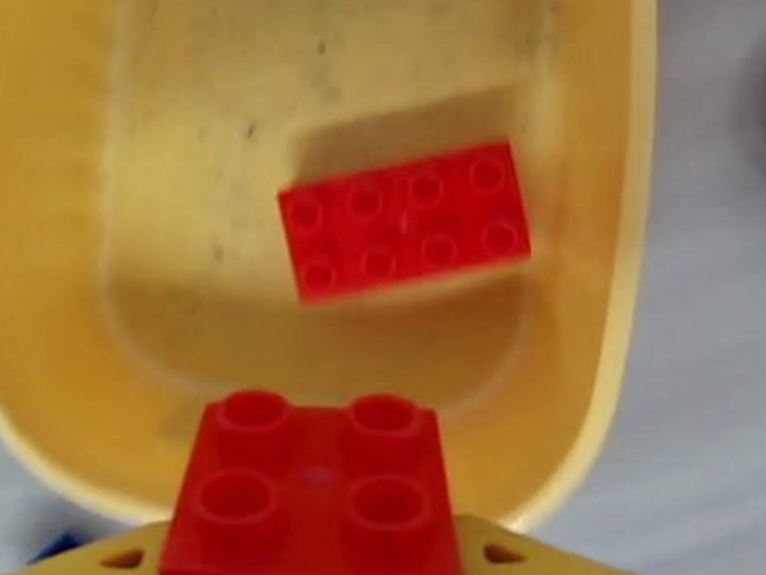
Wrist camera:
- As seen in the frame, should the yellow container at (41, 186) be carried up or down to reach the square red lego at (311, 516)?
= down
- Would a robot that picked up the square red lego at (311, 516) and carried it to the yellow container at (41, 186) need to move it farther from the camera or closer to the camera?
= farther
- To land on the square red lego at (311, 516), should the longer red lego at (404, 220) move up or down on screen?
= down
- Given that the yellow container at (41, 186) won't move, must the longer red lego at (404, 220) go left or right to reach it?
= left
- For a robot that picked up the yellow container at (41, 186), which way would it carry it to reach the square red lego at (311, 516), left or right in the frame?
= right
- To reach the square red lego at (311, 516), which is stationary, would the longer red lego at (404, 220) move closer to the camera or farther from the camera?
= closer
